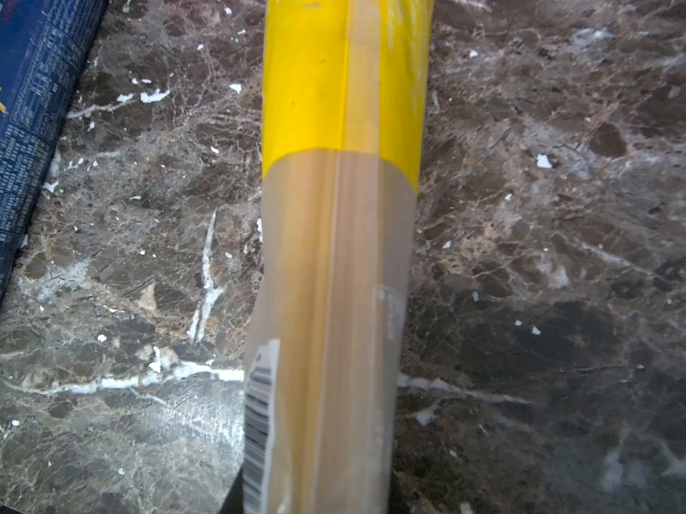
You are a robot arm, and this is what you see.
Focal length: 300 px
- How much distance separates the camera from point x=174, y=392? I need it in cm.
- 15.5 centimetres
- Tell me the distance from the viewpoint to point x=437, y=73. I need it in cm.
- 17.9 centimetres
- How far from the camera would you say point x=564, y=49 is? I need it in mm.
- 176 millimetres
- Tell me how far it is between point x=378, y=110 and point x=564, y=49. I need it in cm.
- 15.3 centimetres
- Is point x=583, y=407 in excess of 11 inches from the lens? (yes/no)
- no
